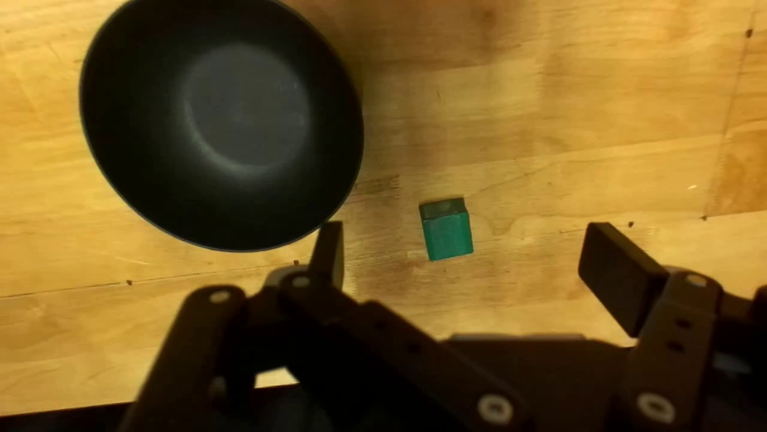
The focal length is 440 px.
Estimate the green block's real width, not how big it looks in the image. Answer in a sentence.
The estimated width of the green block is 0.039 m.
